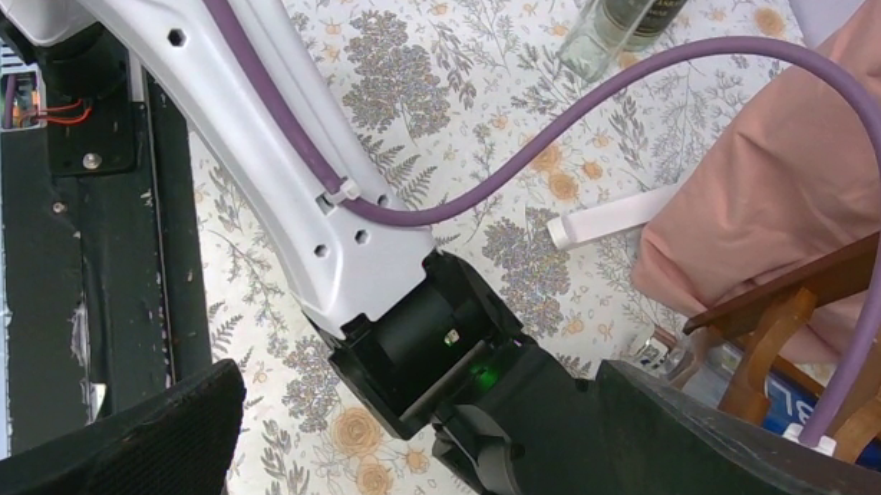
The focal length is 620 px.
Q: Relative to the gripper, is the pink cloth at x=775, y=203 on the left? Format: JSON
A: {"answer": false}
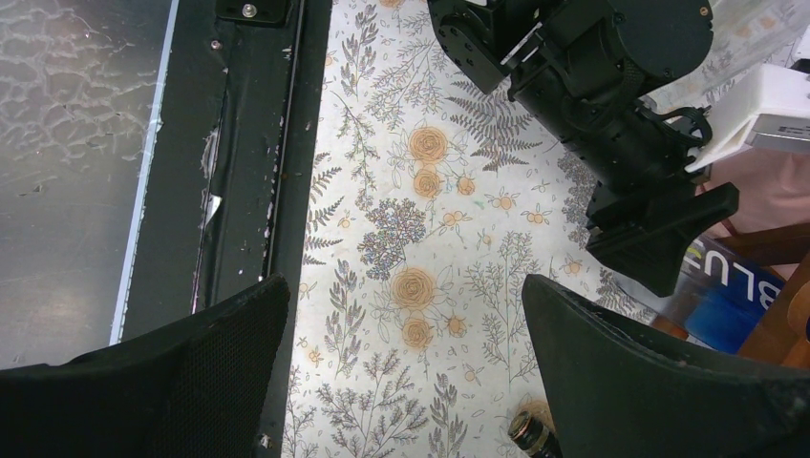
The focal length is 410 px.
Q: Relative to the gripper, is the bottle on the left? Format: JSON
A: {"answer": false}
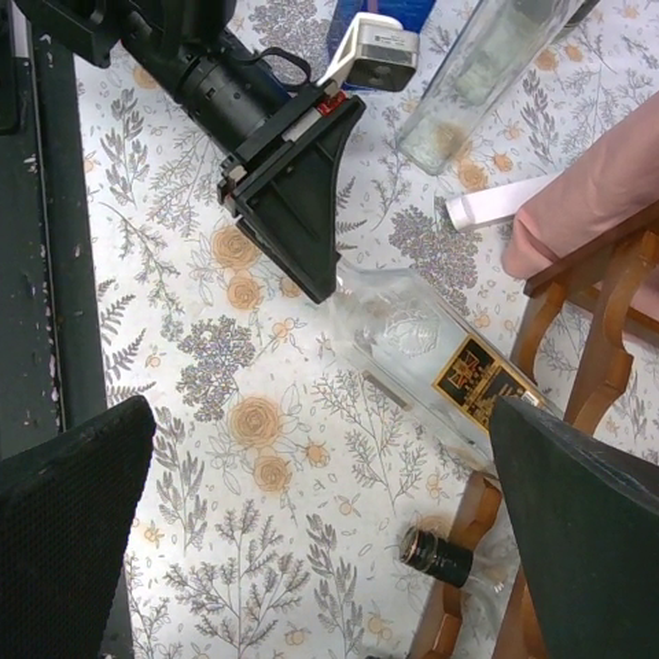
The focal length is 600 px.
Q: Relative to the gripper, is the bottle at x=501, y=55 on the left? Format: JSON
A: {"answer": false}
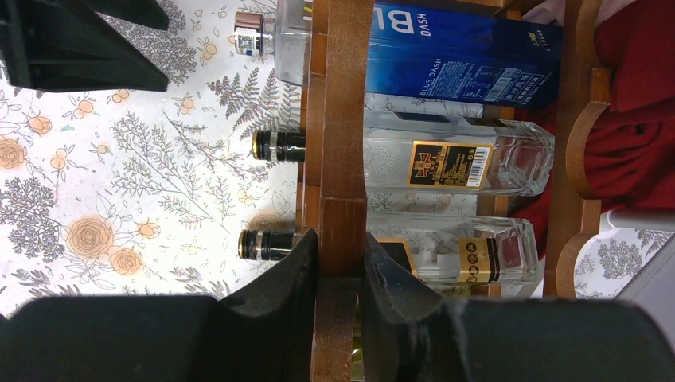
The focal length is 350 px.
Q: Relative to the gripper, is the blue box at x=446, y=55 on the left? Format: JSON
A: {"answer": false}
